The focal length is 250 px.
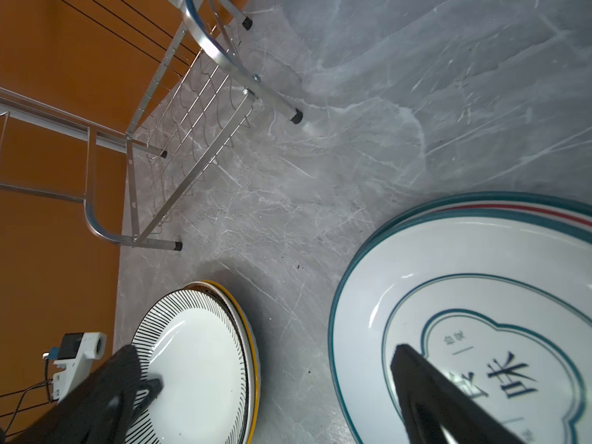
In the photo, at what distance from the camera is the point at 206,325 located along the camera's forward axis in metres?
0.353

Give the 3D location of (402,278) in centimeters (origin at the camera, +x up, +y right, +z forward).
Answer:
(-3.8, 7.5, 19.2)

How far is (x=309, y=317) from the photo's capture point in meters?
0.275

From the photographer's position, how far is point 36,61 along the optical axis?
1.575ft

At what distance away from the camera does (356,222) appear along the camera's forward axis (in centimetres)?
25.9

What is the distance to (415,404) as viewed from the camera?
0.294 ft

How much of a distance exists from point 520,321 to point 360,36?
28.4cm

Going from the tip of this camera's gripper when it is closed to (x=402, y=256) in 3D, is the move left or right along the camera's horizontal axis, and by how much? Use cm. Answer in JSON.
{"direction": "right", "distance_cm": 8.6}

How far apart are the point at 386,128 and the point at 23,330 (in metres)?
0.804

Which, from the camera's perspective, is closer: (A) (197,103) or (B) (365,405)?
(B) (365,405)

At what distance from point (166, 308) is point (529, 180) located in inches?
16.54

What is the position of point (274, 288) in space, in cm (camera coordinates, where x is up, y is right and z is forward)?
(-7.7, -2.8, 30.8)

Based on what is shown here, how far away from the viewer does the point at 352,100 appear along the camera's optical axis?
0.921ft

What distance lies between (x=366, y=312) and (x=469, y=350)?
6.3cm

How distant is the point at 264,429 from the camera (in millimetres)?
288

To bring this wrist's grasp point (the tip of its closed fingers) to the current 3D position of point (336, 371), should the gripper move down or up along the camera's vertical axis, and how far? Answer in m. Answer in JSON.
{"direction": "down", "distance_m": 0.060}

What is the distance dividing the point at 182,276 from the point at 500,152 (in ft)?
1.476

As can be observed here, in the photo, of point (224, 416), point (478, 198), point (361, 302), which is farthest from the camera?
point (224, 416)

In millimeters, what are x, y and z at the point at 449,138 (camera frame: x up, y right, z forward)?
(66, 126, 223)

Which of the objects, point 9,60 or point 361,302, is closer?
point 361,302

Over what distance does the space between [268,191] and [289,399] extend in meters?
0.229

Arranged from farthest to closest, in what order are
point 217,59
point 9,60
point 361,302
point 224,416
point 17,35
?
point 9,60 > point 17,35 > point 224,416 > point 217,59 > point 361,302

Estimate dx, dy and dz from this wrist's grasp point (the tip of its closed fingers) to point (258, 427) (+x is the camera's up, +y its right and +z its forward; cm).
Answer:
(-17.6, -3.4, 19.9)

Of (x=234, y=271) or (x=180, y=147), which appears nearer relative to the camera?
(x=234, y=271)

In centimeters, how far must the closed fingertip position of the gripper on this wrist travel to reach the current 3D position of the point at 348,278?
12.3

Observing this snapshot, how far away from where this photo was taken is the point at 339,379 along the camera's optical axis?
200mm

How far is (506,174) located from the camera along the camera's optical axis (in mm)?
199
